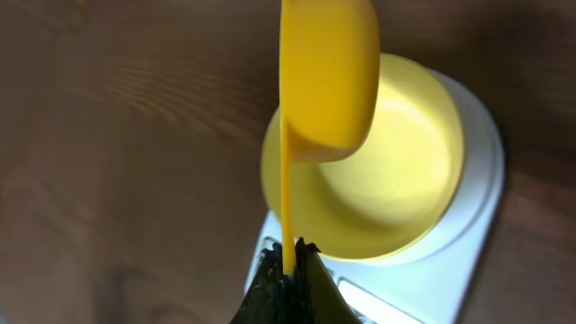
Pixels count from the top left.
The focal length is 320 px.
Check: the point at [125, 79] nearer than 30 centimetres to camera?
Nope
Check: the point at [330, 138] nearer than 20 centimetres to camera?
Yep
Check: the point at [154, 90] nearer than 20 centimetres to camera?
Nope
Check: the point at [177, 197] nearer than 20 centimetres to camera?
Nope
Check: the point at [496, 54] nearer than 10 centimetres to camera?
Nope
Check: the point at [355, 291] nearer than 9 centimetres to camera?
Nope
